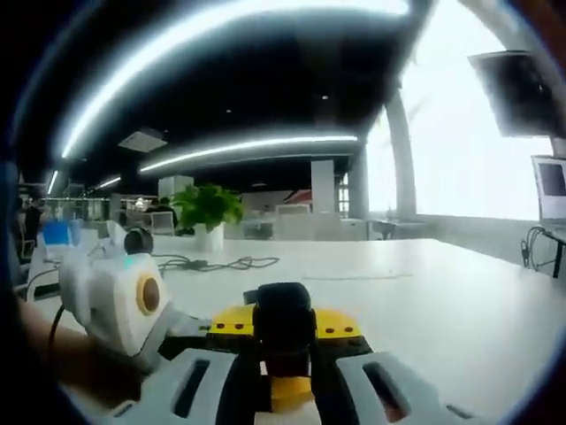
Depth estimate for the long white tabletop @ (x=424, y=292), please.
a. 5.6 in
b. 22.4 in
c. 44.7 in
d. 11.2 in
d

Estimate the camera's range to the surface at (x=223, y=180).
a. 190.7 in
b. 357.8 in
a

Pick the farther one: the surface at (x=264, y=261) or the green potted plant @ (x=209, y=212).
a. the surface at (x=264, y=261)
b. the green potted plant @ (x=209, y=212)
b

What's the z-distance of the surface at (x=421, y=352) from the camera?
a. 5.4 in
b. 3.4 in
c. 8.6 in
a

Who's farther from the camera here, the surface at (x=327, y=130) or the surface at (x=229, y=324)?
a. the surface at (x=229, y=324)
b. the surface at (x=327, y=130)
b

In this image, which is closer: the surface at (x=320, y=187) or the surface at (x=350, y=80)?
a. the surface at (x=350, y=80)
b. the surface at (x=320, y=187)
a

How far apart, point to point, are the long white tabletop @ (x=424, y=292) and the green potted plant @ (x=209, y=212)?
a. 12.6 in
b. 31.0 in
c. 19.8 in
b

